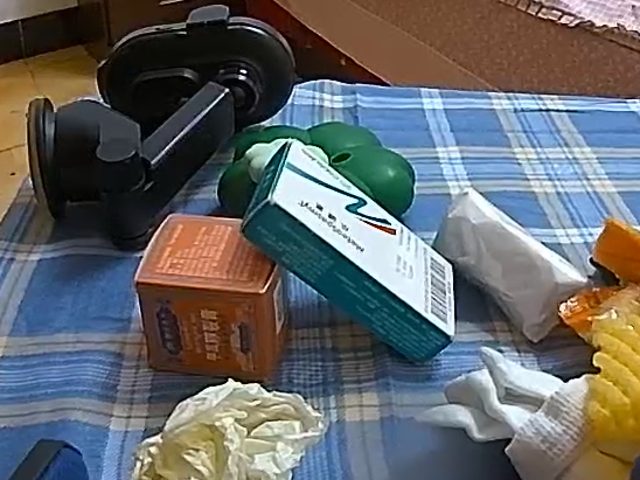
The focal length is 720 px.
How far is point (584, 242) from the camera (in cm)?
34.9
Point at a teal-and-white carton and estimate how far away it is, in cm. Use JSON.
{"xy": [352, 264], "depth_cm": 25.1}
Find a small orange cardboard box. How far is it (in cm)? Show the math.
Pixel: (211, 311)
Endpoints: (134, 288), (283, 304)
Apparent span = sqrt((283 - 134)^2 + (304 - 288)^2) = 150 px
Actual span: about 5.3 cm
Depth = focal length * actual span / apparent span = 720 * 5.3 / 150 = 25.4 cm
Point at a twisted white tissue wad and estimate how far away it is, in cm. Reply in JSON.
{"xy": [542, 431], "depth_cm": 21.1}
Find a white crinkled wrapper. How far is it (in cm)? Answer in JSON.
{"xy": [507, 264], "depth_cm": 29.0}
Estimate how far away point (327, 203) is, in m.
0.262
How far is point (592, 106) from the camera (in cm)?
47.7
